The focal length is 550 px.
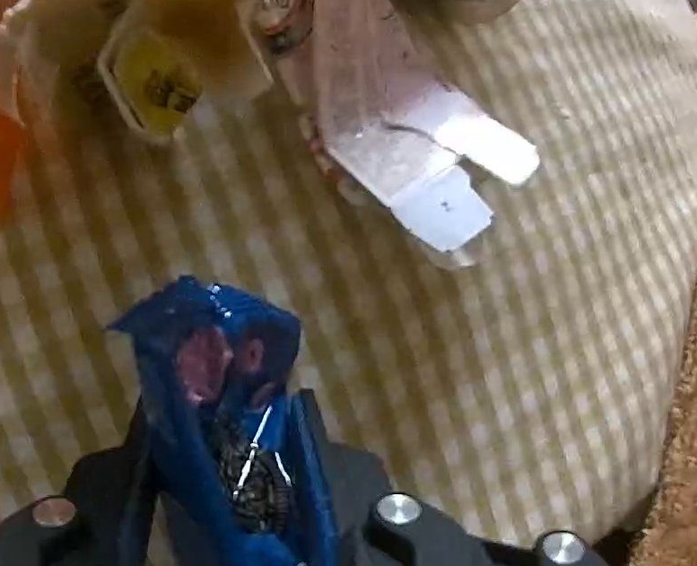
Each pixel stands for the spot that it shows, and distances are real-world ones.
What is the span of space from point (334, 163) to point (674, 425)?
6.91 inches

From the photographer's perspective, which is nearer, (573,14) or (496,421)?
(496,421)

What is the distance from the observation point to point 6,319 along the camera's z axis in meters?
0.11

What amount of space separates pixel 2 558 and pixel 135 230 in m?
0.09

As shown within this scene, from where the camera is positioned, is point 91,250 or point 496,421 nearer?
point 91,250

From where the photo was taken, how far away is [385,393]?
0.15m

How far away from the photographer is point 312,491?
8.7 centimetres

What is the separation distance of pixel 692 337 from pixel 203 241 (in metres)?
0.20

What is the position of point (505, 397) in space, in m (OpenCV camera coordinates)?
(0.049, 0.035, 0.163)

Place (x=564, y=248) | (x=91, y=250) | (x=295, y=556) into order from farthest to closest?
(x=564, y=248) → (x=91, y=250) → (x=295, y=556)

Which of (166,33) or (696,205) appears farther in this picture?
(696,205)

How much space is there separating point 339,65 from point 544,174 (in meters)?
0.09

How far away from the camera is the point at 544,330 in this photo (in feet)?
0.57

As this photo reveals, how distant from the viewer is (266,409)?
10.3cm

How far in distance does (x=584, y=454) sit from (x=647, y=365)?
1.86 inches

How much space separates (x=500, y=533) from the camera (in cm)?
15.7

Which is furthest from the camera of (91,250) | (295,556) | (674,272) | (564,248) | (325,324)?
(674,272)

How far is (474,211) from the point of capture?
0.453 feet

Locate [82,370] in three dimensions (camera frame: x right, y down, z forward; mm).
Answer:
(-62, 21, 118)

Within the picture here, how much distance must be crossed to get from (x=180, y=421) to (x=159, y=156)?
73 mm

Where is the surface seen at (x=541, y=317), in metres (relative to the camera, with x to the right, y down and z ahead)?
(0.064, 0.011, 0.173)

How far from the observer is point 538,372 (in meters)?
0.17

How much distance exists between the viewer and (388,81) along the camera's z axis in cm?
14.7
